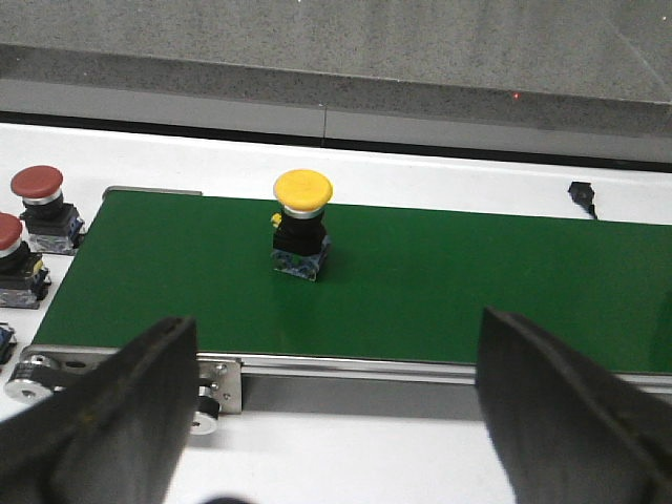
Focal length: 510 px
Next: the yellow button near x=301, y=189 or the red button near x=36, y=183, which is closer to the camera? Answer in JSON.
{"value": "yellow button"}
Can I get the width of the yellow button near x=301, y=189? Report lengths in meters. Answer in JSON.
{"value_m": 0.037}
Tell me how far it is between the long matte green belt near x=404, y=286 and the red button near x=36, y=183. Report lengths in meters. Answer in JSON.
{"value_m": 0.298}
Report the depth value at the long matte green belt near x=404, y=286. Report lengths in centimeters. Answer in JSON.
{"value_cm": 37.1}
